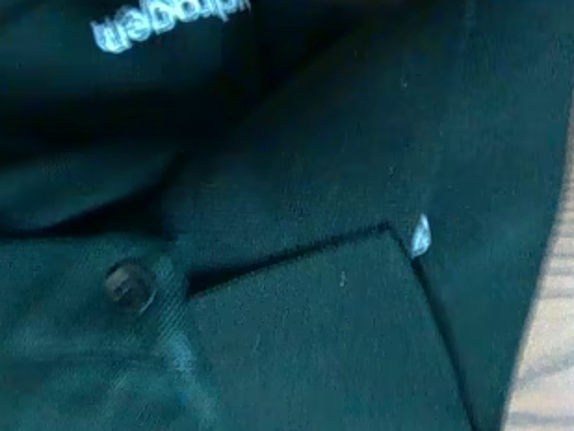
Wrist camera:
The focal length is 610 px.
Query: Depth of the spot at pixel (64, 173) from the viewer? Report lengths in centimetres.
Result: 16.6 centimetres
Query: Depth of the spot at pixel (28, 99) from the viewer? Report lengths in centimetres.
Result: 16.7 centimetres
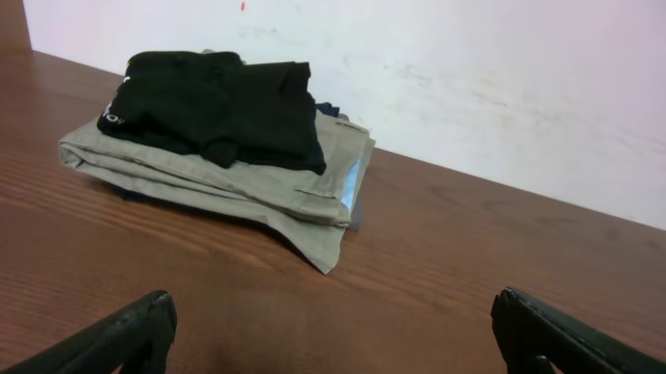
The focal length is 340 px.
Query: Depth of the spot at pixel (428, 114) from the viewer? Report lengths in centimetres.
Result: 56.8 centimetres
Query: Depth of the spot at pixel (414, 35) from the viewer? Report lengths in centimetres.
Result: 50.7 centimetres
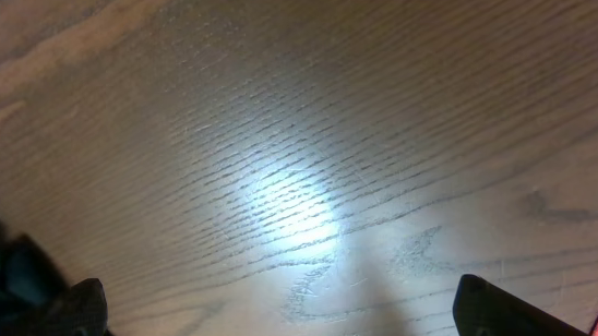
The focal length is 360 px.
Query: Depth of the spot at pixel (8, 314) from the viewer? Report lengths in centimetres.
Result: 25.1 centimetres
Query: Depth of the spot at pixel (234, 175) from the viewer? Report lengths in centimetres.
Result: 21.1 centimetres
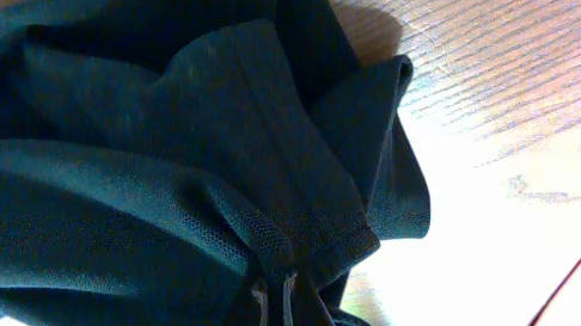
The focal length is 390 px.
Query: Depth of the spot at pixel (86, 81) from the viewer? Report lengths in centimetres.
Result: 15.4 centimetres
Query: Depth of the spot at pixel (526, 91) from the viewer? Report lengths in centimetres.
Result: 18.4 centimetres
